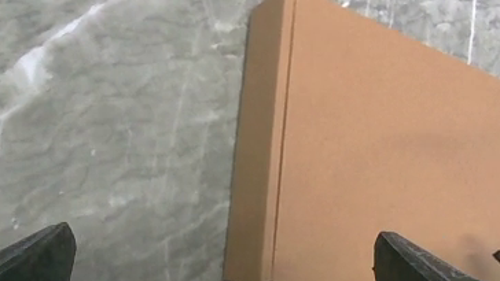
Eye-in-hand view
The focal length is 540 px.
Moving straight along its axis, the tool tip reaches the level of the box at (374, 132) after 9.8 cm.
From the hand's current position, the box is to the right.
